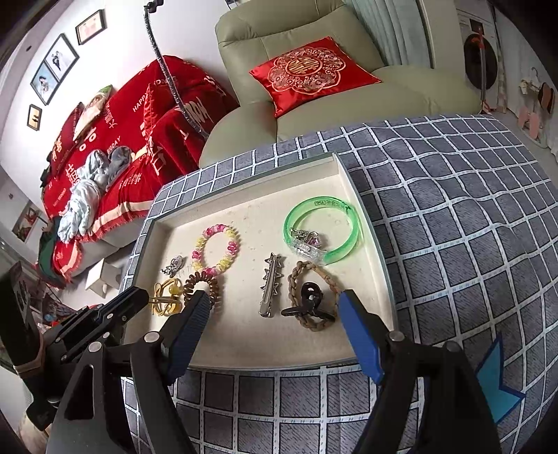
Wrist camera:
Question: I want to know how far point (x=279, y=153) is from point (x=356, y=330). In inches, please. Digits only.
Answer: 11.8

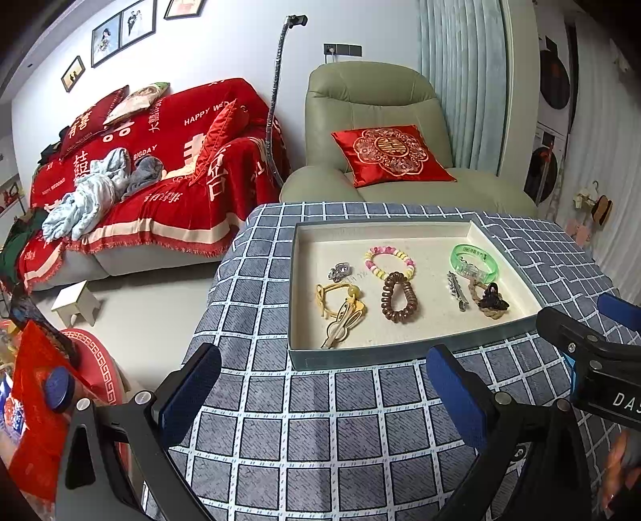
Question: I want to know how far point (x=162, y=328) is from point (x=221, y=213). In inches, please. Digits only.
Answer: 23.4

